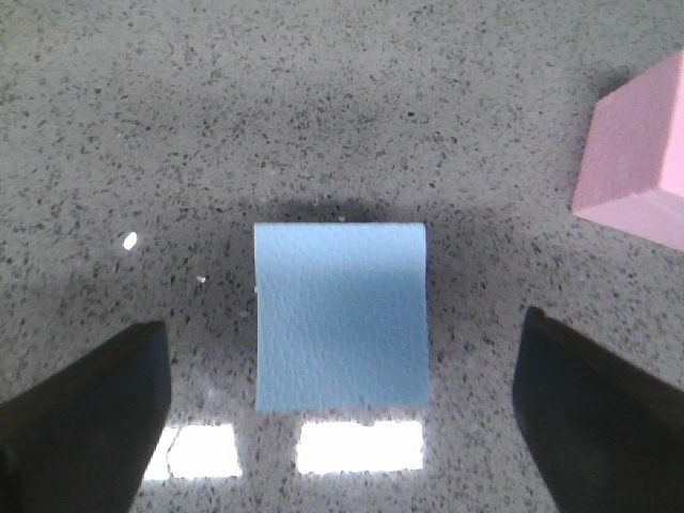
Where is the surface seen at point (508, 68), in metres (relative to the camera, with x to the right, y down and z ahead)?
(0.083, -0.082, 0.263)

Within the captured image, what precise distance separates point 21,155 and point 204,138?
0.254 ft

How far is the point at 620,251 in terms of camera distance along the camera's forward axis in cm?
25.6

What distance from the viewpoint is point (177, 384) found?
22.3 centimetres

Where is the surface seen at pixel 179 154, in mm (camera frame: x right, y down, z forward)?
(-74, -35, 238)

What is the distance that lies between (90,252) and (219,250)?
0.054 meters

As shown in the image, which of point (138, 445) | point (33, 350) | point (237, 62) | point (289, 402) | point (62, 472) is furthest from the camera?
point (237, 62)

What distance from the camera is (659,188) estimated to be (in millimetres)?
197

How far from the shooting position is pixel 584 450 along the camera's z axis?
0.081 metres

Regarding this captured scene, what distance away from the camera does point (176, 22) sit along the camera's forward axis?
0.247 metres

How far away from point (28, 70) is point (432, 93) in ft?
0.607

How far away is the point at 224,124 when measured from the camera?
0.795ft

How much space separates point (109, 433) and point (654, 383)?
0.079 m

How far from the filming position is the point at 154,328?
95mm

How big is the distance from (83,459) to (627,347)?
24.7 centimetres

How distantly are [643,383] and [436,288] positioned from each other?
0.552 feet

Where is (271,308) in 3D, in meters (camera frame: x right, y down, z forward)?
(-0.023, 0.025, 0.173)

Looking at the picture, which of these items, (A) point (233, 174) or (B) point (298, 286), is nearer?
(B) point (298, 286)

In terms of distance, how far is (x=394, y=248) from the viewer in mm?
181

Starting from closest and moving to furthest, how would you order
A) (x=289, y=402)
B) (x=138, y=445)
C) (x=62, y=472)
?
(x=62, y=472), (x=138, y=445), (x=289, y=402)

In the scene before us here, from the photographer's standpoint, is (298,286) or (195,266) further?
(195,266)

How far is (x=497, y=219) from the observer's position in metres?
0.251

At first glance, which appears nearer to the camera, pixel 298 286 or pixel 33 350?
pixel 298 286
